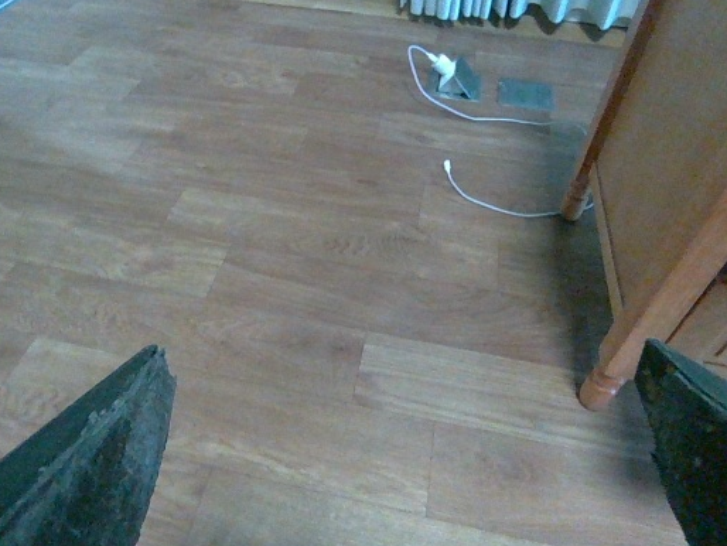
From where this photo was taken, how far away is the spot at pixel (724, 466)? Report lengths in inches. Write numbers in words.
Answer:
three inches
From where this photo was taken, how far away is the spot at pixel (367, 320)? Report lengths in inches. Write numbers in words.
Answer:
thirty-three inches
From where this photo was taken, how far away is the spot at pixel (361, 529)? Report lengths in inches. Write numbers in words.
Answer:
twenty-five inches
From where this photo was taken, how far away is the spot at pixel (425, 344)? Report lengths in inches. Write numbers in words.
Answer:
thirty-two inches
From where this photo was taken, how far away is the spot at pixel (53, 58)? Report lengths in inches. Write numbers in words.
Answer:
fifty-one inches
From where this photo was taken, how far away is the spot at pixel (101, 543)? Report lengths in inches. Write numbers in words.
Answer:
three inches
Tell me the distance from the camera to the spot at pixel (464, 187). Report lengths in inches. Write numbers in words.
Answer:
forty-two inches
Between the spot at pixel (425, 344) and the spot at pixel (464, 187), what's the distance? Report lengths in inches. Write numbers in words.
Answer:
fifteen inches
